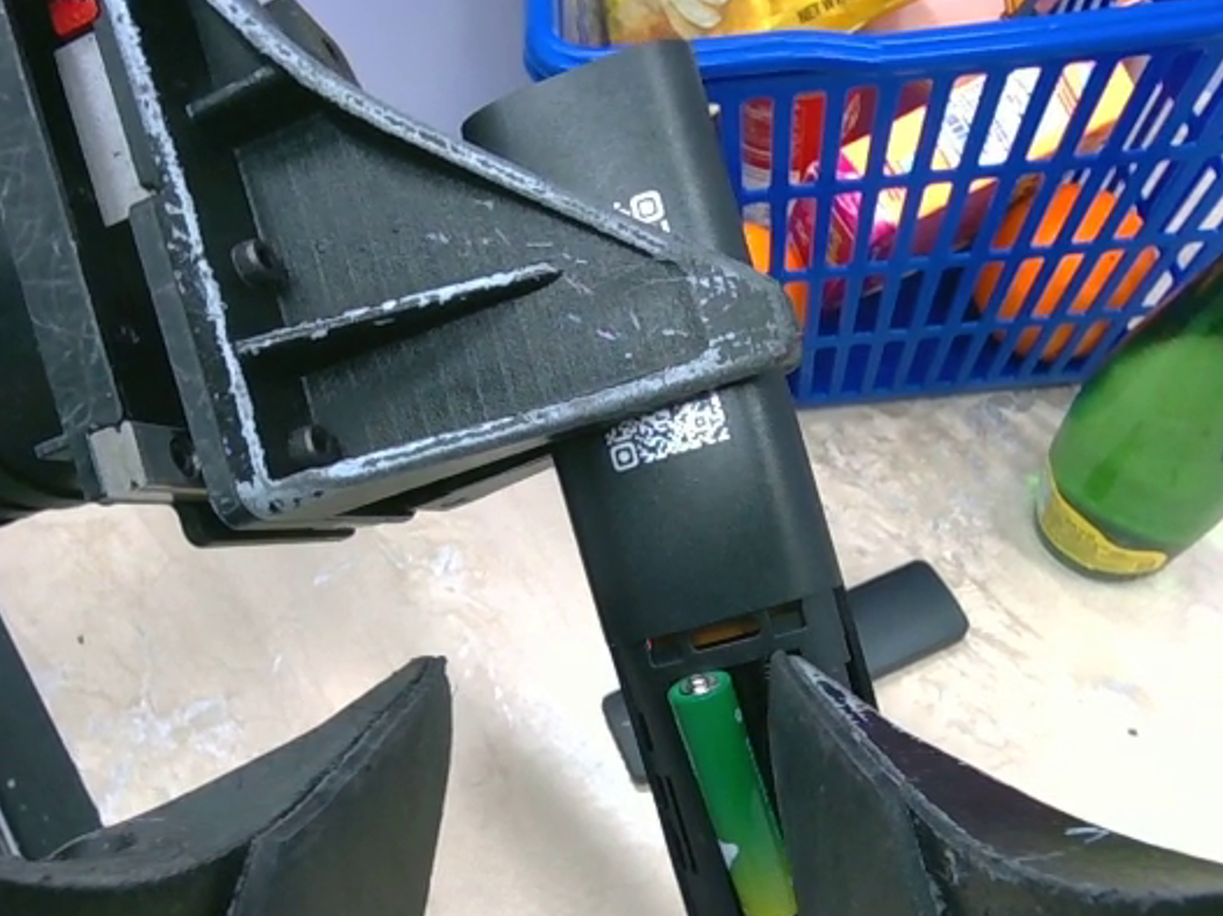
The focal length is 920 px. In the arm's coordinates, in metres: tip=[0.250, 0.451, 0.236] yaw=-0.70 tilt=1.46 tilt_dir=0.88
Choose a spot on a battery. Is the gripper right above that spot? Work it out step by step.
Battery: pixel (703, 700)
Going straight down, the gripper lands at: (607, 675)
Gap right in the picture: about 0.015 m
Gap up in the picture: about -0.008 m
Picture right, in the arm's axes = (cos(yaw), sin(yaw)) = (cos(-0.70), sin(-0.70)) = (0.765, -0.644)
Picture up, in the arm's axes = (-sin(yaw), cos(yaw)) = (0.644, 0.765)
Move = gap right * picture right + gap up * picture up = 0.015 * (0.765, -0.644) + (-0.008) * (0.644, 0.765) = (0.006, -0.016) m
Goal = tip + move = (0.250, 0.451) + (0.006, -0.016) = (0.256, 0.435) m
Distance to move = sqrt(0.006^2 + (-0.016)^2) = 0.017 m
Lined up (within 0.02 m)? 0.017 < 0.02, so yes
